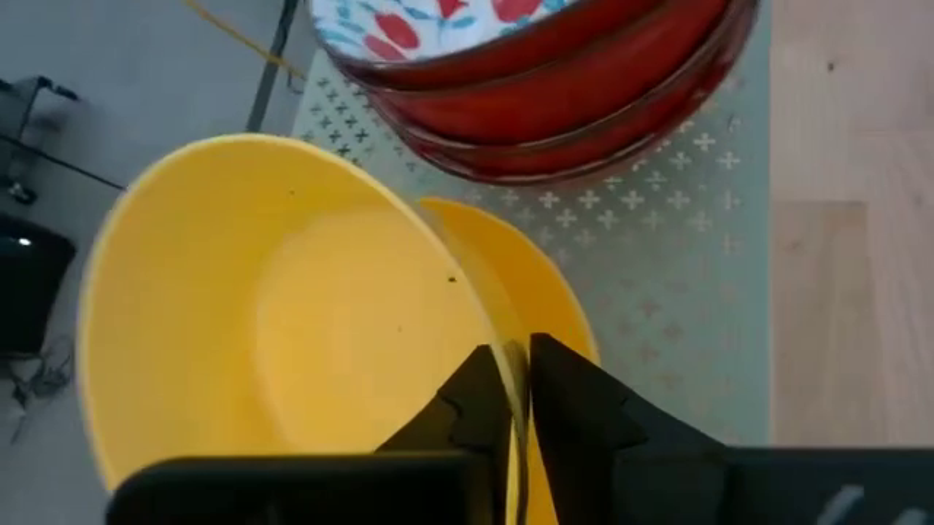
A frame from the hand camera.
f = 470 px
the yellow bowl at 286,306 left-right relation to gripper: left
the red mini bowl at 523,50 fingertip range (meters): 0.065
fingers to the yellow bowl at 286,306 forward along the gripper's axis (meters): 0.050
